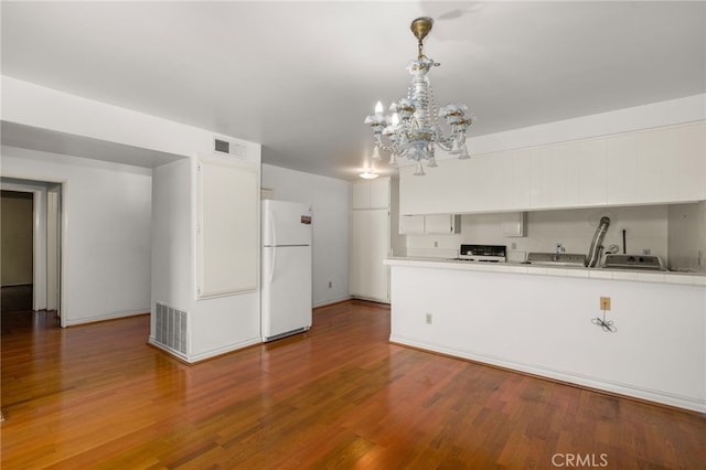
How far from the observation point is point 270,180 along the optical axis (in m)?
5.49

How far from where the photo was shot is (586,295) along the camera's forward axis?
3023 millimetres

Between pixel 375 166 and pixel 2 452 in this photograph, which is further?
pixel 375 166

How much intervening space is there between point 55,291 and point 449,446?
6.60 metres

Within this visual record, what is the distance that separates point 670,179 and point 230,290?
4352 millimetres

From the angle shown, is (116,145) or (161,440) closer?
(161,440)

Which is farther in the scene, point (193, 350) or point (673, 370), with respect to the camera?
point (193, 350)

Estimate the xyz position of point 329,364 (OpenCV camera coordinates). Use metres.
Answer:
(-0.25, 1.35, 3.48)

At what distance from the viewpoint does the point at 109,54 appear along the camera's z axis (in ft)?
7.00

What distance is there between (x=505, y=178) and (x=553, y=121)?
69 centimetres

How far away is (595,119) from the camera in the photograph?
318 cm

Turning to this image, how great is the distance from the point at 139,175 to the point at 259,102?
397 cm

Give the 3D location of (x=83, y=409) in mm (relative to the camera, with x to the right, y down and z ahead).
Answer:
(-2060, 1335, 2561)

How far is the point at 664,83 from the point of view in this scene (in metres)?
2.53

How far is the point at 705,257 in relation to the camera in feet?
8.57

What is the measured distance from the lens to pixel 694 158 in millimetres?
2738

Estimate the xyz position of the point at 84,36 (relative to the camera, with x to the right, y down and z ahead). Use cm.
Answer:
(-155, -114, 194)

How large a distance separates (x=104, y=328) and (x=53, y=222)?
2.18 meters

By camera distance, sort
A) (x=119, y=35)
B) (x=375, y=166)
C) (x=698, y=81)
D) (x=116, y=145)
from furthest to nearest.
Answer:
1. (x=375, y=166)
2. (x=116, y=145)
3. (x=698, y=81)
4. (x=119, y=35)

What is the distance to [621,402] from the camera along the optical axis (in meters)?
2.75

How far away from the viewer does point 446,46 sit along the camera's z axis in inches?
79.8

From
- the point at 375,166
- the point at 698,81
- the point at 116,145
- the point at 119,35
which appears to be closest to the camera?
the point at 119,35

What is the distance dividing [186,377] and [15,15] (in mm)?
2871
